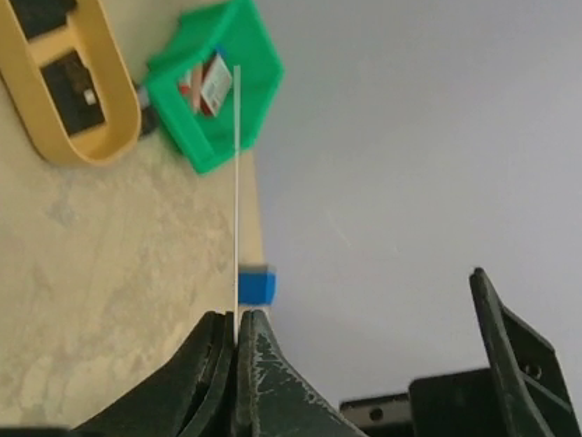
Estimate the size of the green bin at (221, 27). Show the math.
Physical size: about 17.4 cm
Opposite edges: (183, 14), (250, 148)
Size in the image = sqrt((250 - 183)^2 + (148 - 14)^2) = 150 px
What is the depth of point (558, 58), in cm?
67.0
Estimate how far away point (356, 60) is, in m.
0.767
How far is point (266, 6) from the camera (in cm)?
81.8
